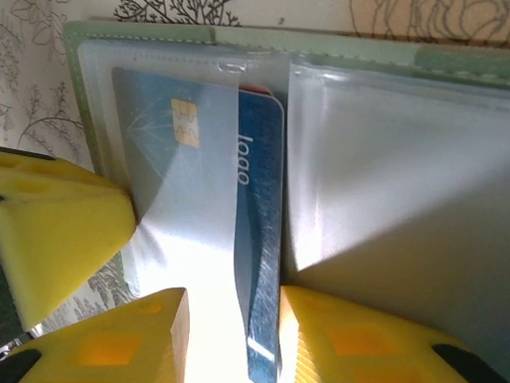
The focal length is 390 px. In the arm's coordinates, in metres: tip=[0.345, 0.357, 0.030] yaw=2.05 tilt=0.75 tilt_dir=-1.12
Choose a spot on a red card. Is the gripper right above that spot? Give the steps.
Red card: at (258, 90)
Where the gripper would land: (254, 288)
Error right in the image ≈ -0.001 m
Error up in the image ≈ 0.051 m
Image right, in the arm's axes = (cos(yaw), sin(yaw)) = (cos(2.05), sin(2.05)) = (-0.461, 0.887)
Image up, in the arm's axes = (-sin(yaw), cos(yaw)) = (-0.887, -0.461)
Move = error right × image right + error up × image up = -0.001 × (-0.461, 0.887) + 0.051 × (-0.887, -0.461) = (-0.045, -0.024) m
Goal = tip + move = (0.345, 0.357) + (-0.045, -0.024) = (0.300, 0.333) m
Length of the move = √((-0.045)² + (-0.024)²) = 0.051 m
Lined up (within 0.02 m)? 0.051 ≥ 0.02, so no
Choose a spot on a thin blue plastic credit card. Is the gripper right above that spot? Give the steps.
Thin blue plastic credit card: at (258, 217)
Where the gripper would land: (254, 288)
Error right in the image ≈ 0.001 m
Error up in the image ≈ 0.021 m
Image right, in the arm's axes = (cos(yaw), sin(yaw)) = (cos(2.05), sin(2.05)) = (-0.461, 0.887)
Image up, in the arm's axes = (-sin(yaw), cos(yaw)) = (-0.887, -0.461)
Move = error right × image right + error up × image up = 0.001 × (-0.461, 0.887) + 0.021 × (-0.887, -0.461) = (-0.019, -0.009) m
Goal = tip + move = (0.345, 0.357) + (-0.019, -0.009) = (0.326, 0.348) m
Length of the move = √((-0.019)² + (-0.009)²) = 0.021 m
Lined up (within 0.02 m)? 0.021 ≥ 0.02, so no
